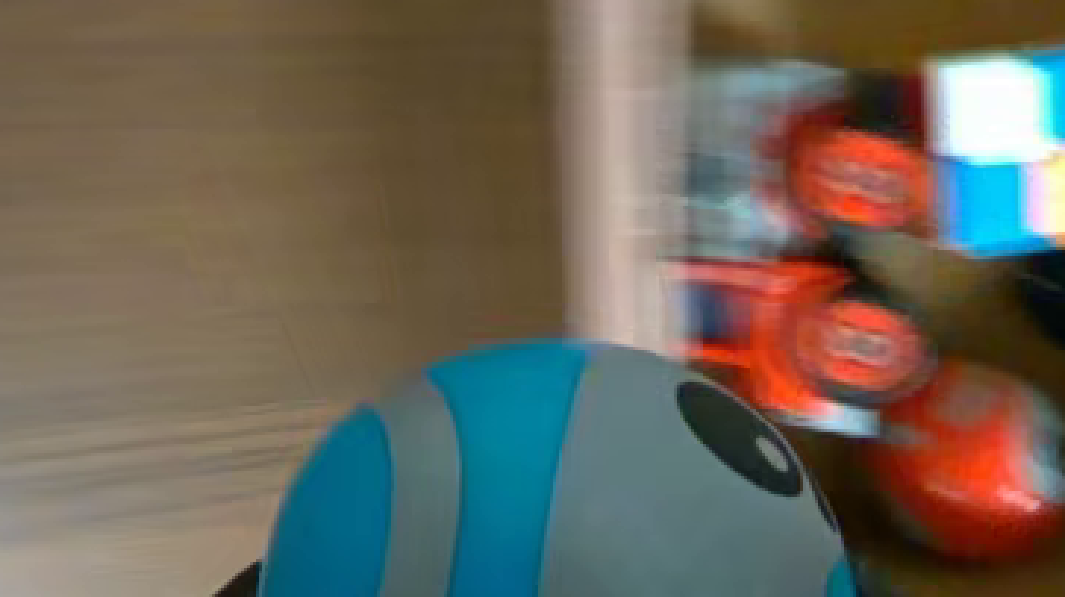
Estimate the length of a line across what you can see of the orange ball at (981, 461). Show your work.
Real span ≈ 5.6 cm
Opposite edges: (901, 525), (1051, 407)
Apparent span = √((1051 - 901)² + (525 - 407)²) = 191 px
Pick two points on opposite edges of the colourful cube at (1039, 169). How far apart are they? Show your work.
Real span ≈ 5.4 cm
Opposite edges: (1029, 50), (1047, 249)
Apparent span = √((1047 - 1029)² + (249 - 50)²) = 200 px
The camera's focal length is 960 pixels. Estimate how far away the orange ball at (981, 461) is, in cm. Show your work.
Depth = focal length · real span / apparent span = 960 · 5.6 / 191 = 28.1 cm
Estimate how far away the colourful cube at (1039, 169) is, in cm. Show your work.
Depth = focal length · real span / apparent span = 960 · 5.4 / 200 = 25.9 cm
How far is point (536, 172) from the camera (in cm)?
29.3
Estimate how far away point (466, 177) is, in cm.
29.1
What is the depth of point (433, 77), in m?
0.283
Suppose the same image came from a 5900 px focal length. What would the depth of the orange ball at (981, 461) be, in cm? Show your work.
Depth = focal length · real span / apparent span = 5900 · 5.6 / 191 = 173.0 cm
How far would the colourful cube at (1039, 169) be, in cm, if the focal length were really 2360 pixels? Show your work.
Depth = focal length · real span / apparent span = 2360 · 5.4 / 200 = 63.7 cm
